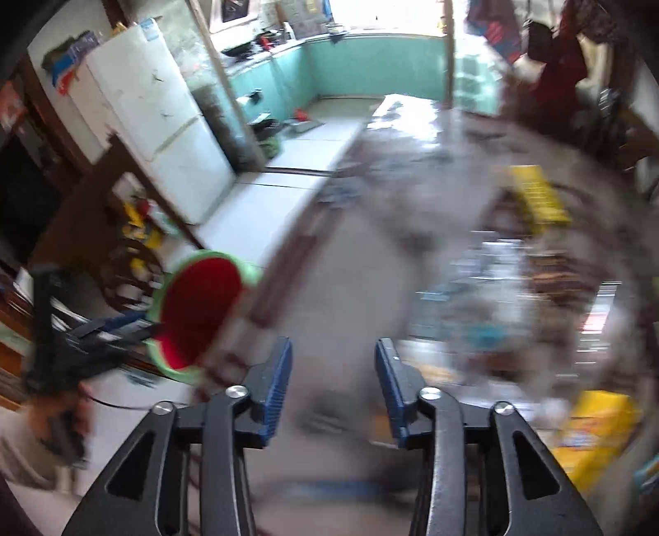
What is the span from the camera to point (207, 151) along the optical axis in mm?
1415

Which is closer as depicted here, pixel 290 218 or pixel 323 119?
pixel 290 218

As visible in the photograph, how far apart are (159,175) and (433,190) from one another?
4.964 ft

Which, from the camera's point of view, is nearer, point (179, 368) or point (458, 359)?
point (458, 359)

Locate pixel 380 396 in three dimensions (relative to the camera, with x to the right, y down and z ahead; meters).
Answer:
(0.045, 0.105, 0.209)

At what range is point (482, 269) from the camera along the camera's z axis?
217mm

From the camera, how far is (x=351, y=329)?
0.246 m

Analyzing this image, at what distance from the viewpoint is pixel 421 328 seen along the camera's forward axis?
23.2 cm

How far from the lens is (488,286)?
181 mm

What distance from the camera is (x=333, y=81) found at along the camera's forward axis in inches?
82.22

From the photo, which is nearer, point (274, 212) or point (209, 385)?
point (209, 385)

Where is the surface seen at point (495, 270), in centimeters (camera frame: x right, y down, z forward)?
(14.5, -0.7, 19.0)

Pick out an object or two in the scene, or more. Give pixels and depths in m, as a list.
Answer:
- white fridge (157, 123): 0.991 m

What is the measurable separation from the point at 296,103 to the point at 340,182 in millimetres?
2343

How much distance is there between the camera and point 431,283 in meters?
0.253

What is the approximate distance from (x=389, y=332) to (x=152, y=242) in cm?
189.5

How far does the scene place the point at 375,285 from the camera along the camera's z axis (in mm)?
265

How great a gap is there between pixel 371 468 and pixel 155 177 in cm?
165.4
